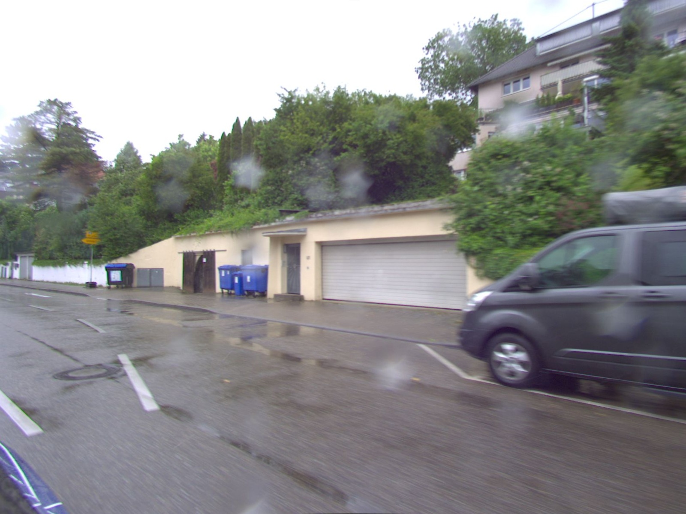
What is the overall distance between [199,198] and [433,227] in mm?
18731

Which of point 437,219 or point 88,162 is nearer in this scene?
point 437,219

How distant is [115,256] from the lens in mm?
26456

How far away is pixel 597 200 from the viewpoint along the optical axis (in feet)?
29.8

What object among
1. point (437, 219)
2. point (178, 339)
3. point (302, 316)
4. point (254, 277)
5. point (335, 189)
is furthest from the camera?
point (178, 339)

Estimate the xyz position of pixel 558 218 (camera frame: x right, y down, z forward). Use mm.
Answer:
(4785, -838, 9319)

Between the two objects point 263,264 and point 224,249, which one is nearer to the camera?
point 263,264

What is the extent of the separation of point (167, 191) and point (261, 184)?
676 centimetres

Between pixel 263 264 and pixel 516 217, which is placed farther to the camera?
pixel 263 264

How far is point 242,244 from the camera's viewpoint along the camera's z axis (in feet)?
66.0

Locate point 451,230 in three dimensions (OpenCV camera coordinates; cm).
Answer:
(258, -61, 1004)

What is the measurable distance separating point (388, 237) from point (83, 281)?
82.6 ft

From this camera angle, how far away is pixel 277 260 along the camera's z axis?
17514mm

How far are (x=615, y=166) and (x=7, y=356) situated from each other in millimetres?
12584

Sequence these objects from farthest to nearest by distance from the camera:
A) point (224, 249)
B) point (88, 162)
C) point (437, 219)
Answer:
point (88, 162), point (224, 249), point (437, 219)

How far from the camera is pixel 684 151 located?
789cm

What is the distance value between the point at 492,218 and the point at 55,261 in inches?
1361

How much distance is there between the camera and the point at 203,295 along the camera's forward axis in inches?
909

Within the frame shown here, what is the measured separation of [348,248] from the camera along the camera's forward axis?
15.2 meters

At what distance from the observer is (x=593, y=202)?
9.10m

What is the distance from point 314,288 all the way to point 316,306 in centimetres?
64

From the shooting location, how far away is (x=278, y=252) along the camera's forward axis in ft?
57.2

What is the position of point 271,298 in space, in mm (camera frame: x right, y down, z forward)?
(-2872, 1649, 17468)
